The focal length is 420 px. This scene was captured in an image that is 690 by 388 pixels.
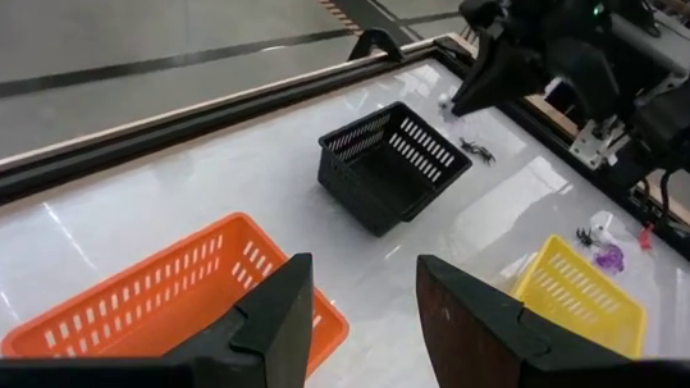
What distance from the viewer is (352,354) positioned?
1.037 feet

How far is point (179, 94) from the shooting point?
1765 mm

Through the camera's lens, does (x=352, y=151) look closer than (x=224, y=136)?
No

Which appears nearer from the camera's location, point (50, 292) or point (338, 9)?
point (50, 292)

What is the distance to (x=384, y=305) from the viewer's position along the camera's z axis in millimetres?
357

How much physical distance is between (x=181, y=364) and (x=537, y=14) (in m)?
0.386

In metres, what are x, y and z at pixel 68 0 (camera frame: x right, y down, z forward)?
(-1.289, -0.901, 1.877)

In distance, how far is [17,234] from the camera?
27.2cm

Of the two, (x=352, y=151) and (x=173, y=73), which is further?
(x=173, y=73)

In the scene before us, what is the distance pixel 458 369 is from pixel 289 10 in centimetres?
290.1

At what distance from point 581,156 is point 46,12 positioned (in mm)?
2143

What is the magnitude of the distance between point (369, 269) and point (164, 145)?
0.718 ft

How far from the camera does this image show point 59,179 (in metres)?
0.309

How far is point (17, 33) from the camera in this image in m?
1.619

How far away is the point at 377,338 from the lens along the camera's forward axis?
13.09 inches

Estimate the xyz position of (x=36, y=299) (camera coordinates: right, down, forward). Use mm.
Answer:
(-196, 67, 253)

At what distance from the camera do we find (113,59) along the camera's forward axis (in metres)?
1.745

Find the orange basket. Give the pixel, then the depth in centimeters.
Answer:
(172, 301), 27.8 centimeters
